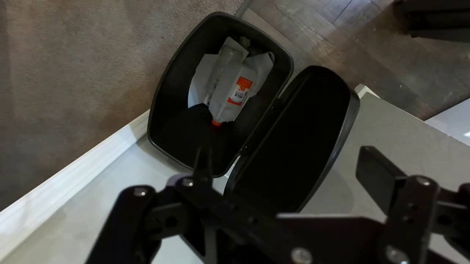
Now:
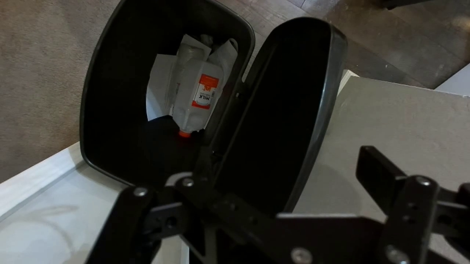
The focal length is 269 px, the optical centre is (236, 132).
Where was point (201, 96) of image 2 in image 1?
[236, 95]
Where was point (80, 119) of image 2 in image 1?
[150, 108]
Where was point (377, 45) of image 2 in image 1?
[395, 66]
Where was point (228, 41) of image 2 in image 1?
[267, 53]
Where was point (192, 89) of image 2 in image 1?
[229, 88]
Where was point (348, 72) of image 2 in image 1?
[365, 87]
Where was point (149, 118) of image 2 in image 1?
[189, 106]
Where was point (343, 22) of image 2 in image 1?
[368, 42]
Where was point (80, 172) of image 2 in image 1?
[139, 145]
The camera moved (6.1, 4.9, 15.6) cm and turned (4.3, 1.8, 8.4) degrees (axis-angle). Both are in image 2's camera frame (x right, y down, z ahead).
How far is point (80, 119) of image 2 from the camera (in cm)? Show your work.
Match in image 1: (150, 108)
Lens distortion: small
Corrected for the turn = (150, 108) rotated by (-4.3, -1.8, -8.4) degrees = (140, 142)
Disparity in x = 140 - 80 = 60 px
Pixels from centre = 140 - 236 = -96 px
Depth = (focal length * move right - pixels from centre * move ahead) / disparity = (269 * 6.1 - (-96) * 15.6) / 60 = (1640.9 - (-1497.6)) / 60 = 3138.5 / 60 = 52.3 cm
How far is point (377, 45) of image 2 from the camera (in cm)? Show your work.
Match in image 1: (395, 66)
Lens distortion: small
Corrected for the turn = (395, 66) rotated by (-4.3, -1.8, -8.4) degrees = (372, 67)
Disparity in y = 67 - 45 = 22 px
Pixels from centre = 67 - 132 = -65 px
Depth = (focal length * move down - pixels from centre * move ahead) / disparity = (269 * 4.9 - (-65) * 15.6) / 22 = (1318.1 - (-1014)) / 22 = 2332.1 / 22 = 106.0 cm
